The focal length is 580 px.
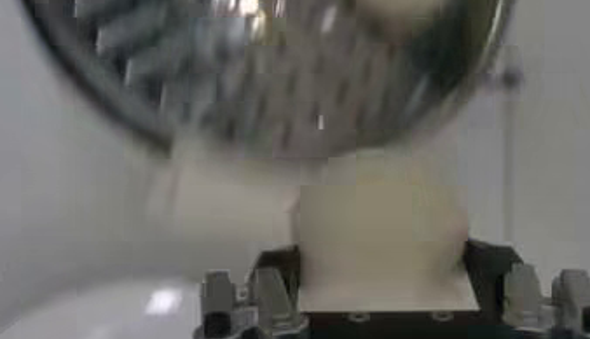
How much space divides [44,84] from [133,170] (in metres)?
0.093

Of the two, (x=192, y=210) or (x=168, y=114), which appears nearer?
(x=192, y=210)

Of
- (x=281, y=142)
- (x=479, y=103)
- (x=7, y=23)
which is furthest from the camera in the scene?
(x=479, y=103)

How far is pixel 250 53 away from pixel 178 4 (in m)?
0.051

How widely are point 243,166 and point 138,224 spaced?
20.5 cm

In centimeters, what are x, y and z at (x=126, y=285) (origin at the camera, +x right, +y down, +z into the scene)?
(-12.4, 8.6, 45.3)

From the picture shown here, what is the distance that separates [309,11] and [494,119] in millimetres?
296

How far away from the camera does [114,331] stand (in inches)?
17.69

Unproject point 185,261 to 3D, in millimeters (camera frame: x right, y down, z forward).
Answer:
(-86, 73, 482)

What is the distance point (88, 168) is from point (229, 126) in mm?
164

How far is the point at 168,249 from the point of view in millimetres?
479

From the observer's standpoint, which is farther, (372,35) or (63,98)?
(63,98)

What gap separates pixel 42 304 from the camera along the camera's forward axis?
17.62 inches

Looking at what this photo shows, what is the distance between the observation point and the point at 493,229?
0.573 meters

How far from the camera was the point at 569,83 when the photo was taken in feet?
2.013

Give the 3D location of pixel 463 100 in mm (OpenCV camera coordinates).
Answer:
(97, -40, 323)

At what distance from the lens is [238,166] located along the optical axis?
29.7cm

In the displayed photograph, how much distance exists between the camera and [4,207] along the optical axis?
0.446 m

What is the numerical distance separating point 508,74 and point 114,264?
42.7 centimetres

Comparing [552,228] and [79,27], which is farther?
[552,228]

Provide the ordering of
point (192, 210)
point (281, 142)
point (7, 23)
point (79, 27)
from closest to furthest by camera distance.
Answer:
point (192, 210) < point (79, 27) < point (281, 142) < point (7, 23)

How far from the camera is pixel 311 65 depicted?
1.231 ft

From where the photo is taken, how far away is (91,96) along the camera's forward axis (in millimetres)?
317
